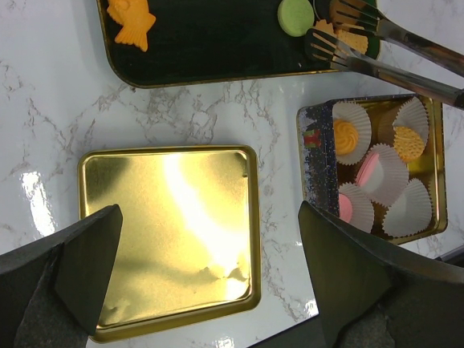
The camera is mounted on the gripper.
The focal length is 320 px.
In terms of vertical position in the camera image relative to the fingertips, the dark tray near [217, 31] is further up.
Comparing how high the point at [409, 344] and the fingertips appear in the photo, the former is lower.
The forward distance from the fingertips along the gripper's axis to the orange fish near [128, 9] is 20 cm.
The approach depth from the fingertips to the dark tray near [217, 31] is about 23 cm.
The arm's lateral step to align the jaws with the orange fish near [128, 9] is 7 cm to the left.
